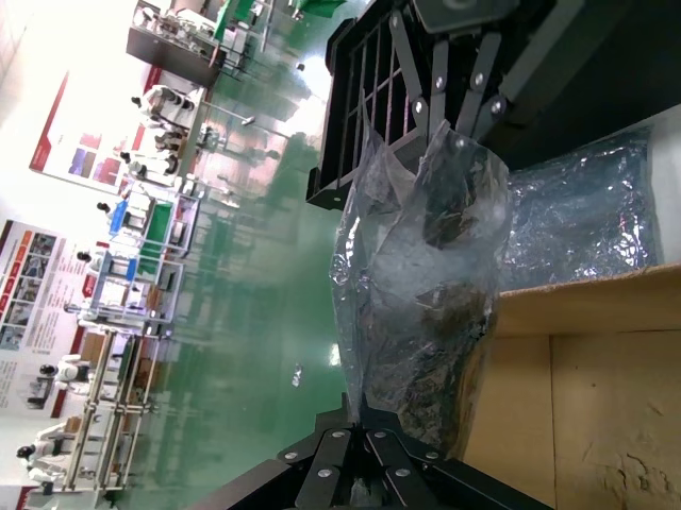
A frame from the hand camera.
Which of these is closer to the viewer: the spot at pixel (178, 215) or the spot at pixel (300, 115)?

spot at pixel (300, 115)

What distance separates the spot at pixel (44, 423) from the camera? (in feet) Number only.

21.1

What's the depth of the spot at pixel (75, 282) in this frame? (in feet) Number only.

22.1

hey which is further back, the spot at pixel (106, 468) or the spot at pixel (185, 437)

spot at pixel (106, 468)

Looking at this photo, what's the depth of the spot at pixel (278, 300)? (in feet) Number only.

10.7

